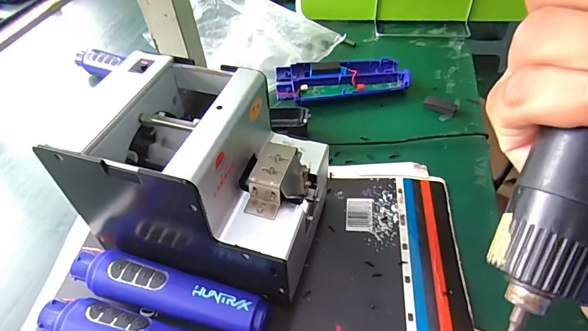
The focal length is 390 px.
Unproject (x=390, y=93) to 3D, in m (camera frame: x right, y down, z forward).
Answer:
(0.126, -0.094, 0.504)

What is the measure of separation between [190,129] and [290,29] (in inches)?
13.78

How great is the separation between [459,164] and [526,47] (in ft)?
1.03

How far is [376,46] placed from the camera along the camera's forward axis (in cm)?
60.6

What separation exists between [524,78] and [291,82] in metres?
0.39

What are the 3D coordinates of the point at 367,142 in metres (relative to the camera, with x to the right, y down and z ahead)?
(0.087, -0.027, 0.455)

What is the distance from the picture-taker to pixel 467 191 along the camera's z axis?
405 millimetres

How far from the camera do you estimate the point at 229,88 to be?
0.30 m

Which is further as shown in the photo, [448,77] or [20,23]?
[20,23]

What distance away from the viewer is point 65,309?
1.007 feet

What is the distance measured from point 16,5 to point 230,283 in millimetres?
803

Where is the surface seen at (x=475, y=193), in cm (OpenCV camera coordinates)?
(18.9, 3.0, 40.3)

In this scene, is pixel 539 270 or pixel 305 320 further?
pixel 305 320

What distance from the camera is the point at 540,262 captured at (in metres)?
0.13

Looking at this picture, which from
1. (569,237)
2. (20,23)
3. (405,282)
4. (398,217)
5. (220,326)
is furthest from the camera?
(20,23)

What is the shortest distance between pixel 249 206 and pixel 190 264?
76 millimetres

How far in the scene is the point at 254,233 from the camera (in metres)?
0.31

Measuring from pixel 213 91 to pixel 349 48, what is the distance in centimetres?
34.3

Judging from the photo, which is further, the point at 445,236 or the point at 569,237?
the point at 445,236

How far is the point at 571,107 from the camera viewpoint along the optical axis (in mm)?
120

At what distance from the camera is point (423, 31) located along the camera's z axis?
611 millimetres

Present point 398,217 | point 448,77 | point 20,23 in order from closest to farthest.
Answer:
point 398,217 → point 448,77 → point 20,23

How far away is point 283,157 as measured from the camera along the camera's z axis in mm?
308
